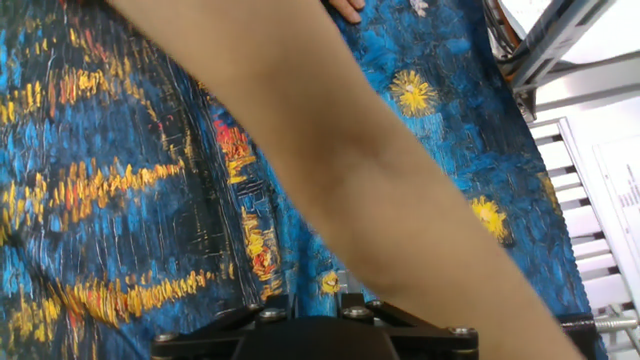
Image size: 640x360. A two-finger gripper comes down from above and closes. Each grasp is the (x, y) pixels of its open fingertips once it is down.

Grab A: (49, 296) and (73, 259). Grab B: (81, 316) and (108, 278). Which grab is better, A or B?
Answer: B

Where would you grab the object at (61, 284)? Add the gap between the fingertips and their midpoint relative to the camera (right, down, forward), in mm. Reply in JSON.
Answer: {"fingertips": [[80, 318], [107, 275]], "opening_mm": 55, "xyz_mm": [-264, 140, 523]}

